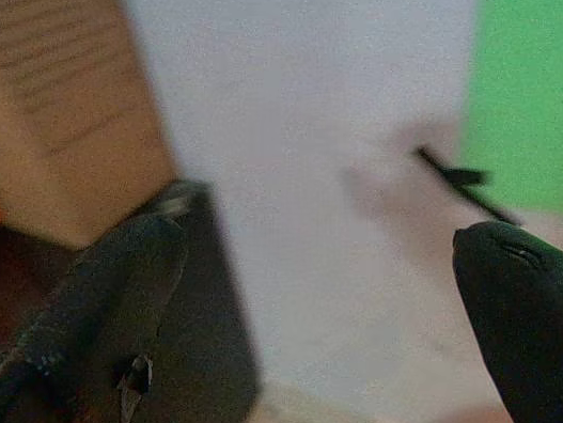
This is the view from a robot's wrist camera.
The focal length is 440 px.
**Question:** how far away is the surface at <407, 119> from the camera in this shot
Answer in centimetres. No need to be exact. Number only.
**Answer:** 41

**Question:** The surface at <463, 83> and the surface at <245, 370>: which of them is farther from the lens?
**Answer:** surface at <245, 370>

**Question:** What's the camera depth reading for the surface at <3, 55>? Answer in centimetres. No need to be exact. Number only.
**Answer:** 36

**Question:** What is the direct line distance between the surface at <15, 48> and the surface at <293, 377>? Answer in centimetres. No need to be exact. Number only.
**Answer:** 70

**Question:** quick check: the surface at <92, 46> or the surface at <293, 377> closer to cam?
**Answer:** surface at <92, 46>

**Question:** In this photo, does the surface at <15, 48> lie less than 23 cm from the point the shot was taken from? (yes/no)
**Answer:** No

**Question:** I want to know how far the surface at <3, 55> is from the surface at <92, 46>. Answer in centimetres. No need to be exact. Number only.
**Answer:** 9

